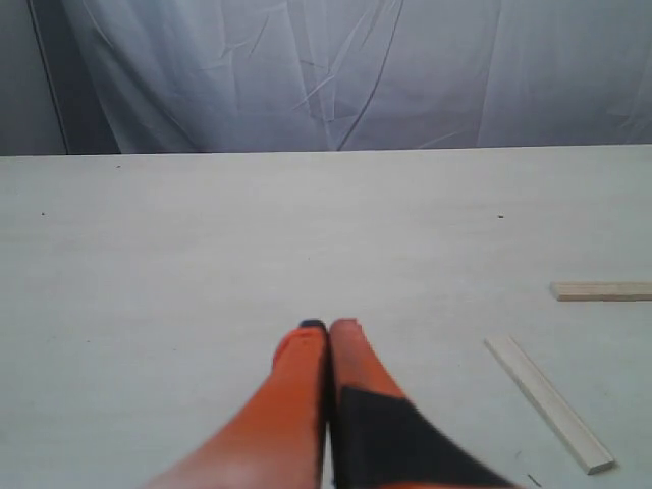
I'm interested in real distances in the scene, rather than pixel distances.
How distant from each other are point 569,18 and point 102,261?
720 millimetres

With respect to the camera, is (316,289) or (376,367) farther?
(316,289)

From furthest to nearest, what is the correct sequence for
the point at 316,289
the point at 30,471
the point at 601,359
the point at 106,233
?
the point at 106,233 → the point at 316,289 → the point at 601,359 → the point at 30,471

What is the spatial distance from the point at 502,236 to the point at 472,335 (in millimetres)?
160

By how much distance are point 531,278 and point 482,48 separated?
0.45 m

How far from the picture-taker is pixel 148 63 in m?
0.80

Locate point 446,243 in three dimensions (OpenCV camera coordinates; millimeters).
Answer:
(121, 22, 494)

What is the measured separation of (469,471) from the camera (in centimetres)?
6.3

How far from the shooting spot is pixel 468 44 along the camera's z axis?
0.76 meters

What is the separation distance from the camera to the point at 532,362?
0.36 metres

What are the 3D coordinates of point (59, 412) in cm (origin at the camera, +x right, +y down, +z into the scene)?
(-16.6, 12.0, 31.9)

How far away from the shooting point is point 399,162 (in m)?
0.67

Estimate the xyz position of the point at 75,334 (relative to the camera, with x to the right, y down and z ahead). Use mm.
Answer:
(-185, 84, 378)

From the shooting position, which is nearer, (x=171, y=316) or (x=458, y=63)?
(x=171, y=316)

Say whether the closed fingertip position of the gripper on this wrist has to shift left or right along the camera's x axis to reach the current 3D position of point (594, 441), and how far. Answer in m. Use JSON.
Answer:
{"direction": "right", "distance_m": 0.161}

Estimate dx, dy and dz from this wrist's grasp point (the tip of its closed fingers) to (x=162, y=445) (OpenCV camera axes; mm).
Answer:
(-97, 100, 180)

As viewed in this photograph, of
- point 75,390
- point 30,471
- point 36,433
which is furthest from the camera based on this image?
point 75,390

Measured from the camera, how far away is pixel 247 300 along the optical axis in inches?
16.32

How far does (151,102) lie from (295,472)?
0.88 meters

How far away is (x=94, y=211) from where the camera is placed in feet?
1.76

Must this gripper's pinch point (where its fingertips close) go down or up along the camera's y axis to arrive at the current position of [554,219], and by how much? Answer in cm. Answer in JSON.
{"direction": "up", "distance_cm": 3.4}

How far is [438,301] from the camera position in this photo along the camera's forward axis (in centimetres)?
41.8

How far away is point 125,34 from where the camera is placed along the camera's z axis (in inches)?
30.48

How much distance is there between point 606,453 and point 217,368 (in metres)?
0.25

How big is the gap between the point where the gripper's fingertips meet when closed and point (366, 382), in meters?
0.03

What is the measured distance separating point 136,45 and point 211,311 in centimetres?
55.2

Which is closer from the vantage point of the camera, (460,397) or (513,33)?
(460,397)
